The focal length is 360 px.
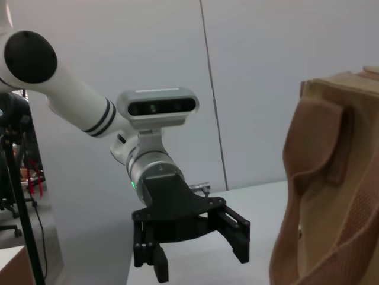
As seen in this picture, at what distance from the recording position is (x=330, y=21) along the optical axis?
0.80 m

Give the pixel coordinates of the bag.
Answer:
(331, 178)

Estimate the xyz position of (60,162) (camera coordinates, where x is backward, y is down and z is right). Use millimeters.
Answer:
(-798, 42, -294)

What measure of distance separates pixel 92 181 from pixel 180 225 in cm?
52.5

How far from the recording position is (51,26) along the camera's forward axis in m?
0.76

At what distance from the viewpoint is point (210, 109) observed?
0.81 metres

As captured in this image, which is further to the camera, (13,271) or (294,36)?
(13,271)

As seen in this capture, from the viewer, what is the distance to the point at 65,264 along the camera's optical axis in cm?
83.4

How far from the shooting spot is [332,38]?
2.642ft

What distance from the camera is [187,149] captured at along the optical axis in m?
0.82

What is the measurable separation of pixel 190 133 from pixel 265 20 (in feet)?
0.97

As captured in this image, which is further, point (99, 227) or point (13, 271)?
point (13, 271)

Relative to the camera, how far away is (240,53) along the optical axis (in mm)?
797

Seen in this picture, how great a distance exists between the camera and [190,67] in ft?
2.60

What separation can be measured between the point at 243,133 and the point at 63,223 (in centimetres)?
45.8

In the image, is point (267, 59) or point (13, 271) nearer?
point (267, 59)

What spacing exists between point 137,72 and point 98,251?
16.37 inches

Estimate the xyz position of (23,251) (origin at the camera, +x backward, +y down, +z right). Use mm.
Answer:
(-1150, 343, -540)
